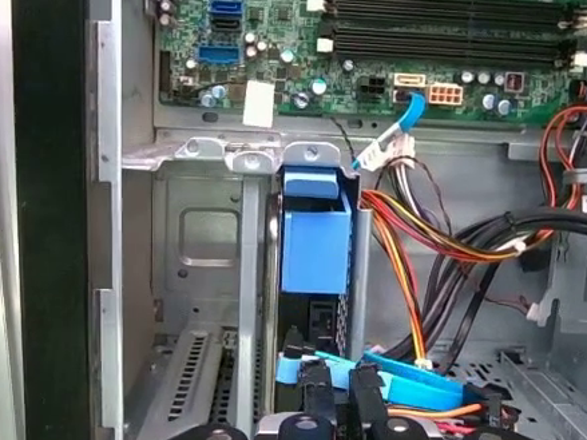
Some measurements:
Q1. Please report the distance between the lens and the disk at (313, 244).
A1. The z-distance from the camera to the disk at (313, 244) is 0.171m.

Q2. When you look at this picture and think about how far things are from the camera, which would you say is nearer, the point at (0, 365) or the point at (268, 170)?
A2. In this photo, of the point at (0, 365) and the point at (268, 170), the one closer to the camera is the point at (268, 170).

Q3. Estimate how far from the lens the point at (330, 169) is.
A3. The point at (330, 169) lies at roughly 0.168m from the camera.

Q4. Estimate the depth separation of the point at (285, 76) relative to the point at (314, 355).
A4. Depth-wise, the point at (285, 76) exceeds the point at (314, 355) by 0.120m.

